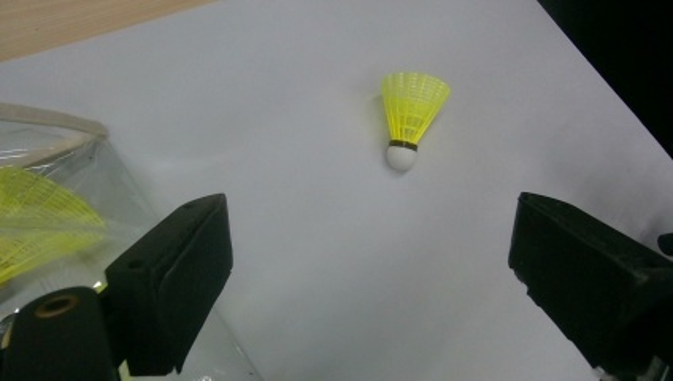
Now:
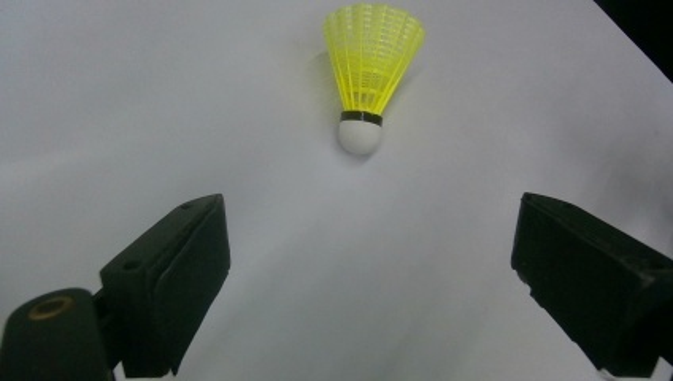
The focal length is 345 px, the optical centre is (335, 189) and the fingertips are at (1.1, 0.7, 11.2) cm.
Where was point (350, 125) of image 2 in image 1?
[395, 149]
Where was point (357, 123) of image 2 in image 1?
[401, 148]
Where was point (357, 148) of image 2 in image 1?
[400, 165]
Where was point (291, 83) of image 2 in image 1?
[355, 117]
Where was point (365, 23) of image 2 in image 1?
[412, 84]
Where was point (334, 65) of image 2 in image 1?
[387, 109]
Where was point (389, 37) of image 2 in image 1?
[427, 94]
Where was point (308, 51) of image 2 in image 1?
[368, 95]
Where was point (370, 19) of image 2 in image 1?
[415, 82]
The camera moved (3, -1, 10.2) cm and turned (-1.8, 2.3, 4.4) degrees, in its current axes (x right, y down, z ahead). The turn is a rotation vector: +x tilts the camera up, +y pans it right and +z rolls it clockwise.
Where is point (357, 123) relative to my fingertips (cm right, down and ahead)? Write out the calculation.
Match in image 1: (401, 148)
Lens distortion: small
Corrected for the turn = (401, 148) rotated by (1.8, -2.3, -4.4) degrees = (383, 133)
Parallax in x = 383 − 357 = 26 px
Pixels from centre = 383 − 335 = 48 px
Depth = (focal length × move right − pixels from centre × move ahead) ÷ parallax = (345 × 3 − 48 × 10.2) ÷ 26 = (1035 − 489.6) ÷ 26 = 545.4 ÷ 26 = 21.0 cm
Right of the camera = (x − centre x) × depth ÷ focal length = (357 − 335) × 21.0 ÷ 345 = 1.3 cm
Down from the camera = (y − centre y) × depth ÷ focal length = (123 − 189) × 21.0 ÷ 345 = -4.0 cm
Offset = (right, down, depth) − fingertips = (1.3, -4.0, 21.0) − (1.1, 0.7, 11.2) = (0.2, -4.7, 9.8) cm
Between the fingers? no
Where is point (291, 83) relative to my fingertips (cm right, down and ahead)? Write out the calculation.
Match in image 1: (355, 117)
Lens distortion: small
Corrected for the turn = (355, 117) rotated by (1.8, -2.3, -4.4) degrees = (335, 105)
Parallax in x = 335 − 291 = 44 px
Pixels from centre = 335 − 335 = 0 px
Depth = (focal length × move right − pixels from centre × move ahead) ÷ parallax = (345 × 3 − 0 × 10.2) ÷ 44 = (1035 − 0) ÷ 44 = 1035 ÷ 44 = 23.5 cm
Right of the camera = (x − centre x) × depth ÷ focal length = (291 − 335) × 23.5 ÷ 345 = -3.0 cm
Down from the camera = (y − centre y) × depth ÷ focal length = (83 − 189) × 23.5 ÷ 345 = -7.2 cm
Offset = (right, down, depth) − fingertips = (-3.0, -7.2, 23.5) − (1.1, 0.7, 11.2) = (-4.1, -7.9, 12.3) cm
Between the fingers? no
